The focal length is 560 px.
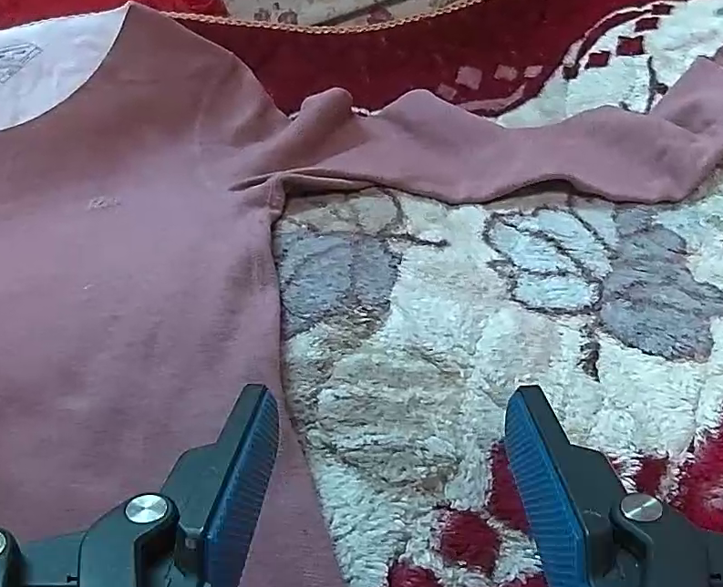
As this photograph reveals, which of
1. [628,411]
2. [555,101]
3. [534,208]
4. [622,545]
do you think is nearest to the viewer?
[622,545]

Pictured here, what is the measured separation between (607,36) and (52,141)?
45.6 cm

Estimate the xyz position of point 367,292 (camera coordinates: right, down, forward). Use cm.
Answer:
(0.3, -0.1, 25.5)

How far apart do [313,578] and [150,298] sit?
0.145 m

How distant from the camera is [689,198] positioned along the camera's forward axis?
31.4 centimetres

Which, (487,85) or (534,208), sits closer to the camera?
(534,208)

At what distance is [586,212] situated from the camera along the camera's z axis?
301 mm

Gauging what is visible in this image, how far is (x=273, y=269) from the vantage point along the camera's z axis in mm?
255

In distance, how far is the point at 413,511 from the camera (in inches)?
6.98

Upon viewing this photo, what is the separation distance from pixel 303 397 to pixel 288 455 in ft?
0.090

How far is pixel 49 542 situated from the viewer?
0.073 m

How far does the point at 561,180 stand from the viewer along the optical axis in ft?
1.083

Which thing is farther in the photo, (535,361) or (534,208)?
(534,208)

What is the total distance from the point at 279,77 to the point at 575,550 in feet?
1.404

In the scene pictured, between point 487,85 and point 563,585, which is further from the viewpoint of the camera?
point 487,85

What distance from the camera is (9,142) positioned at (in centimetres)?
31.7

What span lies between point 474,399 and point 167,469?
117 mm

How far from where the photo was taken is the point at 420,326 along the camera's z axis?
24.0 centimetres

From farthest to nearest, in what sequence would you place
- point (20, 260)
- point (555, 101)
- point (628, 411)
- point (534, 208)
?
point (555, 101) → point (534, 208) → point (20, 260) → point (628, 411)

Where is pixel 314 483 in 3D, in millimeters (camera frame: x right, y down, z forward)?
(-16, 64, 183)

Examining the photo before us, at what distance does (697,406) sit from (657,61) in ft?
1.022

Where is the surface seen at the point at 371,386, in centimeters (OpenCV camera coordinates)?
(0.4, 3.6, 21.4)

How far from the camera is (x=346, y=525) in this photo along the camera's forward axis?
0.570 ft
